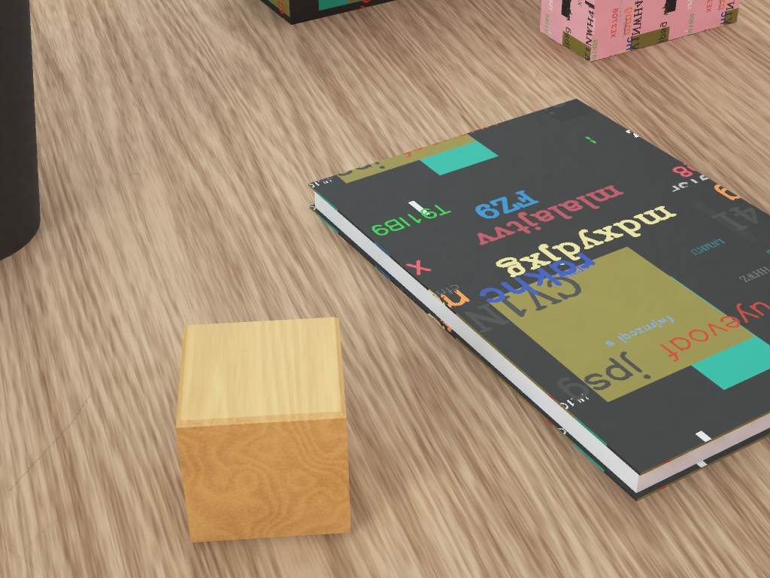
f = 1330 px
- Depth comparison between the cube seen at (x=263, y=430) and the spot at pixel (x=13, y=142): which is farther?
[A] the spot at pixel (x=13, y=142) [B] the cube seen at (x=263, y=430)
- A
- At what distance from the camera does the spot at pixel (x=694, y=317) appear?
[A] 89.6 centimetres [B] 43.5 centimetres [C] 184.8 centimetres
- B
- I want to know how far the spot at pixel (x=462, y=55) is from the camera.
[A] 120.5 centimetres [B] 445.4 centimetres [C] 231.7 centimetres [D] 62.7 centimetres
- D
- Guess how far the spot at pixel (x=593, y=447) is from the lens.
[A] 39.4 centimetres [B] 19.9 centimetres
- A
- Can you tell how far the spot at pixel (x=499, y=198) is from the camera?
[A] 33.1 centimetres [B] 49.8 centimetres
- B
- Of the spot at pixel (x=628, y=340) and the spot at pixel (x=306, y=56), which is a longer way from the camera?
[A] the spot at pixel (x=628, y=340) [B] the spot at pixel (x=306, y=56)
- B
- Distance of the cube seen at (x=263, y=430) relative to the spot at pixel (x=306, y=56)?
[A] 14.5 centimetres [B] 9.8 centimetres [C] 31.7 centimetres [D] 21.5 centimetres
- C
